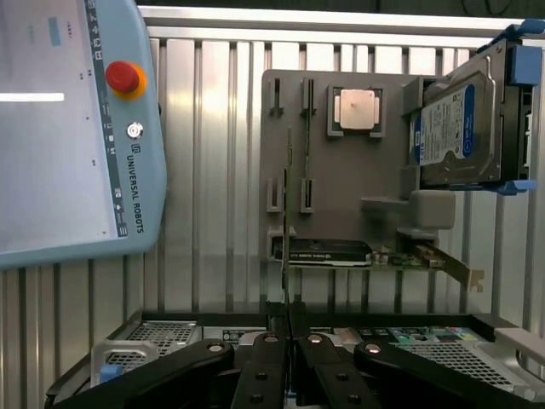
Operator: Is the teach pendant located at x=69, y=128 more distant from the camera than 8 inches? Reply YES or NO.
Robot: YES
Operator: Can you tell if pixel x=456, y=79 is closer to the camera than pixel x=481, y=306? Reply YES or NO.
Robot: YES
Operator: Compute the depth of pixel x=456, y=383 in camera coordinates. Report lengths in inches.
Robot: 3.2 inches
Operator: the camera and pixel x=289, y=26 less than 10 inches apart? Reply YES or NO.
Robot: NO
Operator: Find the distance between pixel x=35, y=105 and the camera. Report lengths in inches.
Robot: 13.5 inches
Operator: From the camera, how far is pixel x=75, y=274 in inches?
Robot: 15.1 inches
